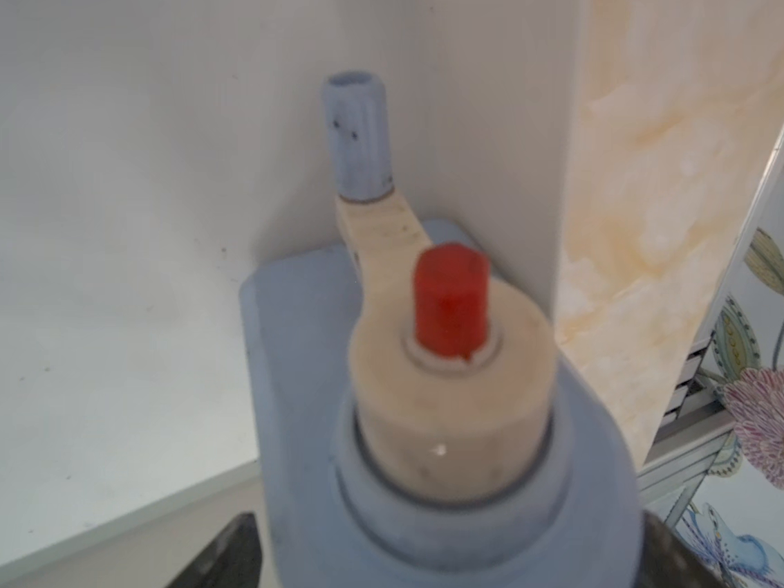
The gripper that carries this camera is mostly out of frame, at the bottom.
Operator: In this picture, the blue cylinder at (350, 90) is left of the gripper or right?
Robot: Left, judging by the image.
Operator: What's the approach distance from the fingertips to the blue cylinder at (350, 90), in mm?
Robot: That'd be 22 mm.
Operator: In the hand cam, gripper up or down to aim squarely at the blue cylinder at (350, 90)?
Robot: Up.
